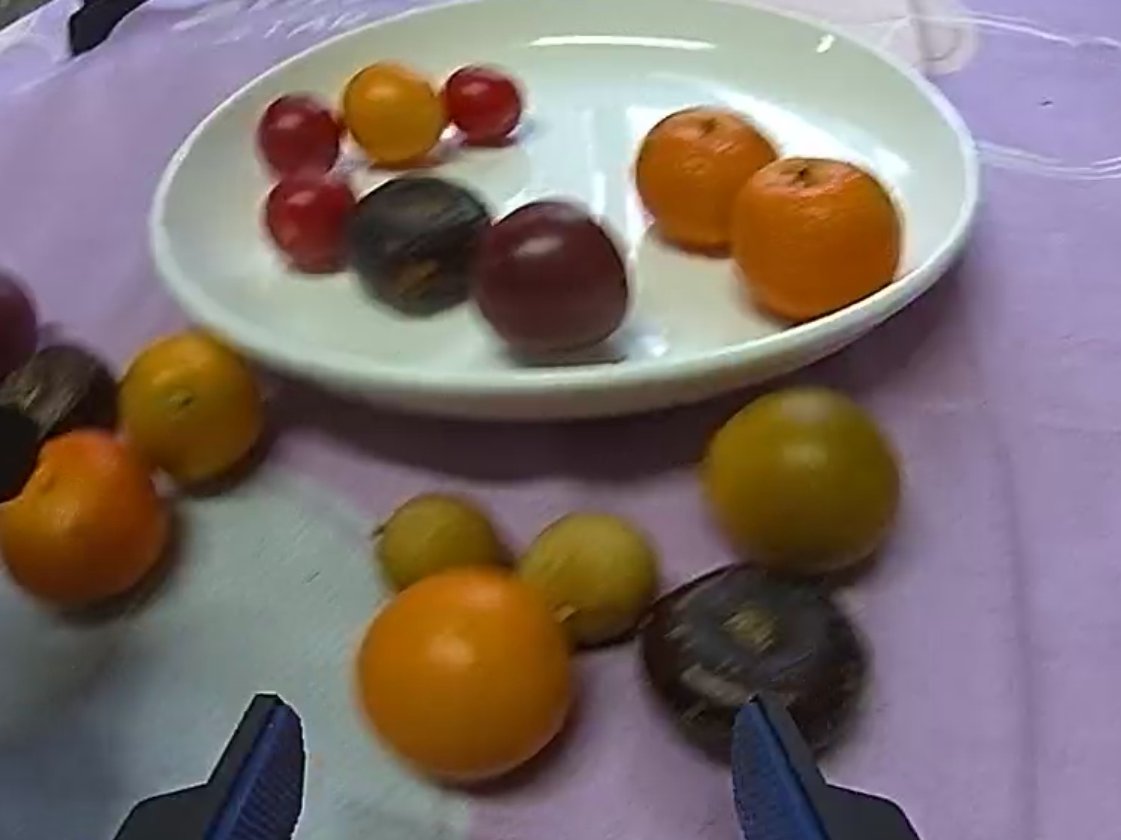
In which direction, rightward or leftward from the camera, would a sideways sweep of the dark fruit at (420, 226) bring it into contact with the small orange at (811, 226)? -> rightward
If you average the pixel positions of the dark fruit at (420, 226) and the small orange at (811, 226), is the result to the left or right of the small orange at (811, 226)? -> left
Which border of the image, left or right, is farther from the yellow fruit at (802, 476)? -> left
